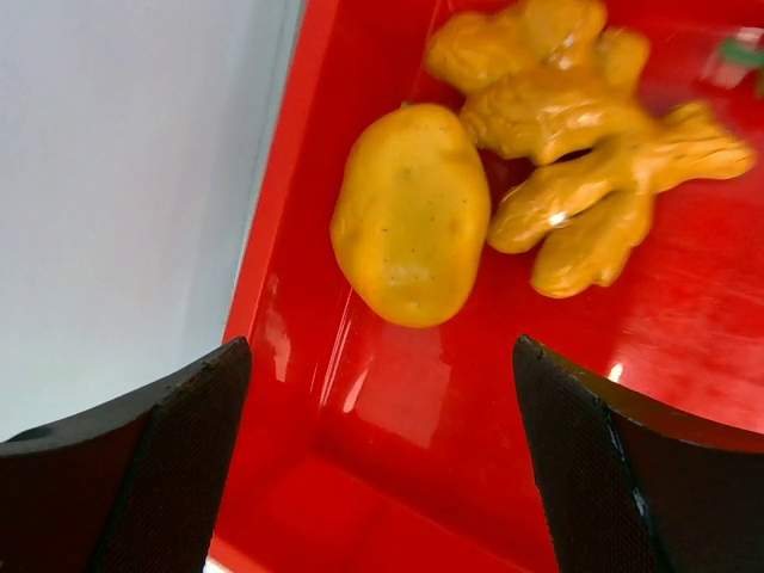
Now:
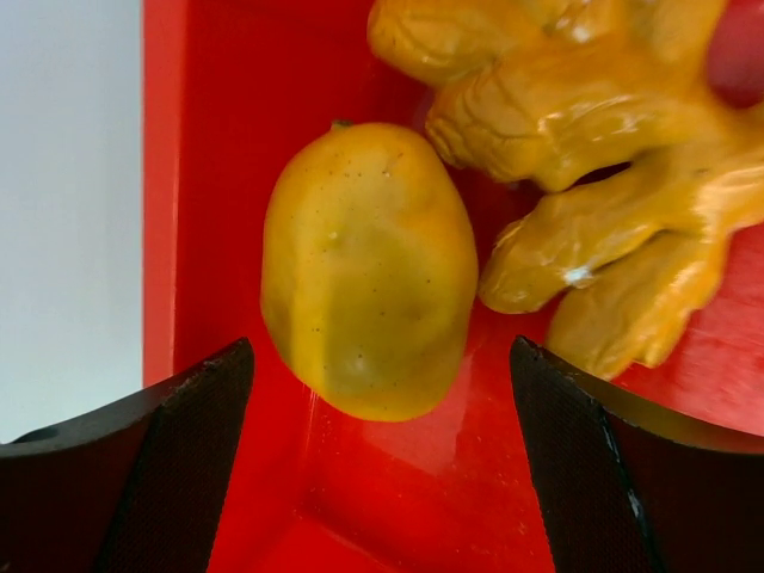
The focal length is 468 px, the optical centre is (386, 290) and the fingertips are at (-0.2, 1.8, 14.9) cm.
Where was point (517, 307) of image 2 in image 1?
[514, 245]
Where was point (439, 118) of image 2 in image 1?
[470, 112]
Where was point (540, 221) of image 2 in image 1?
[533, 183]
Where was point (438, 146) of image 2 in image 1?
[468, 130]
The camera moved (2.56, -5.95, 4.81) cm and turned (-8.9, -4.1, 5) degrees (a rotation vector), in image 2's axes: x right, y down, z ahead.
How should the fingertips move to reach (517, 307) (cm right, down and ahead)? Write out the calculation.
In image 1: (514, 245)
Lens distortion: small
Corrected for the turn = (514, 245) rotated by (8.9, 4.1, -5) degrees = (547, 155)
Parallax in y = 155 - 307 = -152 px
Pixels from centre = 155 - 290 = -135 px
Depth = (focal length × move down - pixels from centre × move ahead) / parallax = (468 × (-5.95) - (-135) × 4.81) / (-152) = (-2784.6 - (-649.35)) / (-152) = -2135.25 / (-152) = 14.0 cm
Right of the camera = (x - centre x) × depth / focal length = (517 - 386) × 14.0 / 468 = 3.9 cm
Down from the camera = (y - centre y) × depth / focal length = (307 - 290) × 14.0 / 468 = 0.5 cm
From the fingertips = (right, down, depth) - fingertips = (3.9, 0.5, 14.0) - (-0.2, 1.8, 14.9) = (4.1, -1.3, -0.9) cm
Between the fingers? maybe
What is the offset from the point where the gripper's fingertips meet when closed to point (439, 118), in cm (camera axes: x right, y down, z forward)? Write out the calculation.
In image 1: (470, 112)
Lens distortion: small
Corrected for the turn = (470, 112) rotated by (8.9, 4.1, -5) degrees = (492, 10)
Parallax in y = 10 - 118 = -108 px
Pixels from centre = 10 - 290 = -280 px
Depth = (focal length × move down - pixels from centre × move ahead) / parallax = (468 × (-5.95) - (-280) × 4.81) / (-108) = (-2784.6 - (-1346.8)) / (-108) = -1437.8 / (-108) = 13.3 cm
Right of the camera = (x - centre x) × depth / focal length = (439 - 386) × 13.3 / 468 = 1.5 cm
Down from the camera = (y - centre y) × depth / focal length = (118 - 290) × 13.3 / 468 = -4.9 cm
From the fingertips = (right, down, depth) - fingertips = (1.5, -4.9, 13.3) - (-0.2, 1.8, 14.9) = (1.7, -6.7, -1.6) cm
Between the fingers? no
